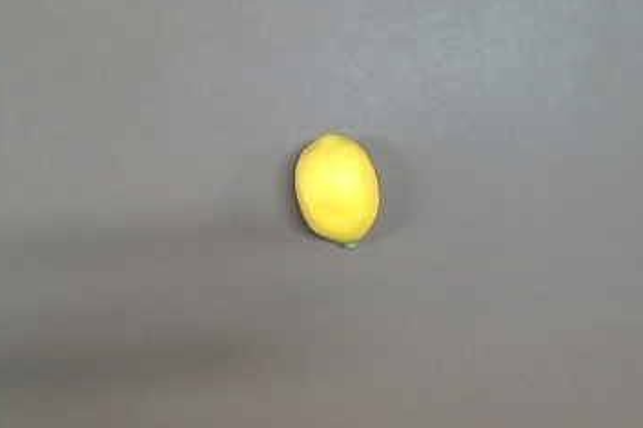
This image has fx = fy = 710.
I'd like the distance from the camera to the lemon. 53.4 cm
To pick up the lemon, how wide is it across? 6.0 cm
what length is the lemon 8.9 cm
